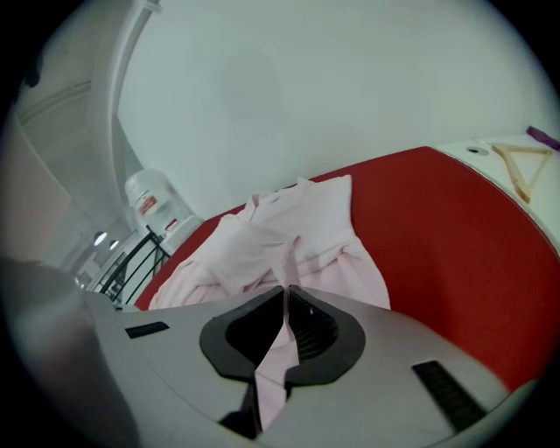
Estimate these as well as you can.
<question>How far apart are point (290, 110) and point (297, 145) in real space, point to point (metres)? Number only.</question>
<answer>0.11</answer>
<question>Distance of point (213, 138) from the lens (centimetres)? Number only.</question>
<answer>44</answer>
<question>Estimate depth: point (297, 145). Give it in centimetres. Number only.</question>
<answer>38</answer>
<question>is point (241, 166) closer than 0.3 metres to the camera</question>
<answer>no</answer>
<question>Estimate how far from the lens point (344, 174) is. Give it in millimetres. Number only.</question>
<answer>333</answer>
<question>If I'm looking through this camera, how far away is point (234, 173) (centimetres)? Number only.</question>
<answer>53</answer>
